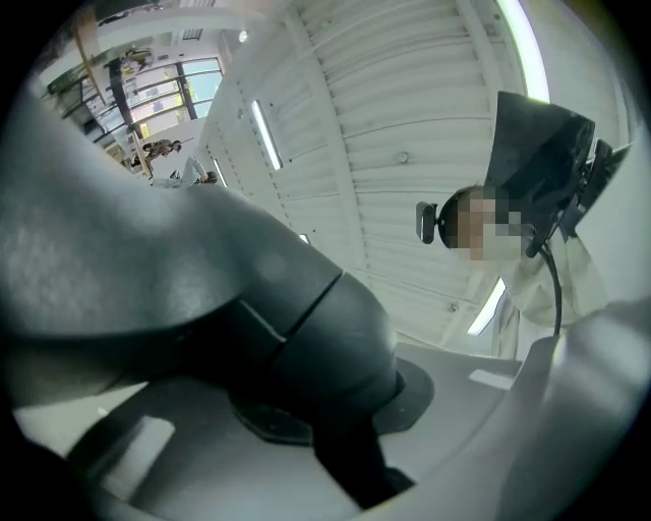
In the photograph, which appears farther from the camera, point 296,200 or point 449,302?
point 296,200

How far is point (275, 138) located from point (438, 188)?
2.50 m

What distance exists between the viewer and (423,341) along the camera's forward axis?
8.695 feet

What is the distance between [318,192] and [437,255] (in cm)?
188.4

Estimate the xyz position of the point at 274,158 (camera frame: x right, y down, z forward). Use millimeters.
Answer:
(-722, -1464, 1954)

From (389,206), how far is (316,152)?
47.46 inches

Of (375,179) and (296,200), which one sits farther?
(296,200)

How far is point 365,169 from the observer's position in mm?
1603

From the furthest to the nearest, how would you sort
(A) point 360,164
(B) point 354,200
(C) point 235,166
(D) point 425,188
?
1. (C) point 235,166
2. (B) point 354,200
3. (A) point 360,164
4. (D) point 425,188

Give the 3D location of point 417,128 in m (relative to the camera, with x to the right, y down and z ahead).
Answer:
(0.848, -1.174, 1.010)

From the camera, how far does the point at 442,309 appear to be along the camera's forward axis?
195.0 centimetres

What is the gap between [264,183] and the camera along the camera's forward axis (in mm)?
2999

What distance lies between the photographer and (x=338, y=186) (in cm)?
187.5

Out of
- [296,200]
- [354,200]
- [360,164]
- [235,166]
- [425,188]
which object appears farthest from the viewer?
[235,166]

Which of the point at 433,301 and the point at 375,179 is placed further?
the point at 433,301

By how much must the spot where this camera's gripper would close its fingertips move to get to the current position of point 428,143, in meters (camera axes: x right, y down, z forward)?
(0.944, -1.092, 0.927)

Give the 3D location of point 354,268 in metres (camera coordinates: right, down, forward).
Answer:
(0.565, 0.180, 2.779)

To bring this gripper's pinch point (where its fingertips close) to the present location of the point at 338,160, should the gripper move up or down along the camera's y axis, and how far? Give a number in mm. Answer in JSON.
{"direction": "up", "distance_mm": 1212}

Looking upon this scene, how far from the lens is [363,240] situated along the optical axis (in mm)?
2283

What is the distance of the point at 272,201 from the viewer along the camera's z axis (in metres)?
3.24

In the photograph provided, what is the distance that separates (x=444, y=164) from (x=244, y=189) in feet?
14.56

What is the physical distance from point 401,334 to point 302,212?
3280 millimetres

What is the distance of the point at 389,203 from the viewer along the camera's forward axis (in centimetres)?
168.1

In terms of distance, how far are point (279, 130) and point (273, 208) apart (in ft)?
5.59

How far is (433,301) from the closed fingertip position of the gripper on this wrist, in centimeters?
259.6

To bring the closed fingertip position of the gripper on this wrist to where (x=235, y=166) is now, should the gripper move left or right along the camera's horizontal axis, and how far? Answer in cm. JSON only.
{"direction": "left", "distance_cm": 235.3}

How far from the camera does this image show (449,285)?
1.70m
